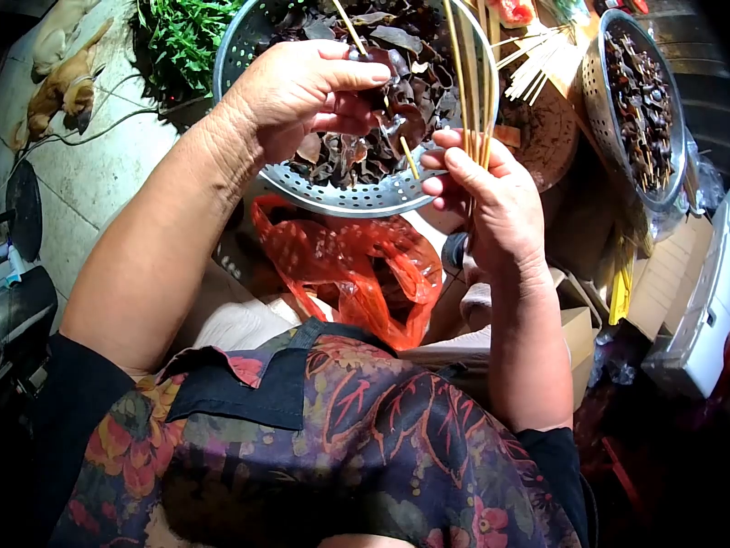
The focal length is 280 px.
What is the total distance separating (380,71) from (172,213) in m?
0.17

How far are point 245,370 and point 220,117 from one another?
0.535ft

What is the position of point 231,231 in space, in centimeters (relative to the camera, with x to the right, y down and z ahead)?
(-31.3, -9.8, 60.5)

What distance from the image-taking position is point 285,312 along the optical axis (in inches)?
18.89

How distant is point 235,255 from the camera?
625mm

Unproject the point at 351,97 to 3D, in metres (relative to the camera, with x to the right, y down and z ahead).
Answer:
(-0.008, -0.137, 0.188)

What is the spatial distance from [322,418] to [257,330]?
0.24 meters

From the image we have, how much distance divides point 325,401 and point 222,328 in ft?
0.65

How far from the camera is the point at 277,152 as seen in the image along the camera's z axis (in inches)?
6.68

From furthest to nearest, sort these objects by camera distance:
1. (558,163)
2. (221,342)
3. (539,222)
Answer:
(558,163) → (221,342) → (539,222)

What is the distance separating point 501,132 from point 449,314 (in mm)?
501

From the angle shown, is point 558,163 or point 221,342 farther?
point 558,163

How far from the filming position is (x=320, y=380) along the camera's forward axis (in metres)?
0.17

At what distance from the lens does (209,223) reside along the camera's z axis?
0.16 m

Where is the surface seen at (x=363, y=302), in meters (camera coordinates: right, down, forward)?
(-0.003, 0.050, 0.500)

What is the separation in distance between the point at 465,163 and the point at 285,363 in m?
0.20

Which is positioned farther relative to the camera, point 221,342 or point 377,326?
point 377,326

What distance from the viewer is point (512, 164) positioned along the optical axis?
0.19 m

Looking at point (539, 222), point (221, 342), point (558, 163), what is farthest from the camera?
point (558, 163)

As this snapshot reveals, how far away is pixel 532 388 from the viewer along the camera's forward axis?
21.4cm

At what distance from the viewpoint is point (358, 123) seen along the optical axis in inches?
7.98

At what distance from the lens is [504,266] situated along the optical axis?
20.1 centimetres
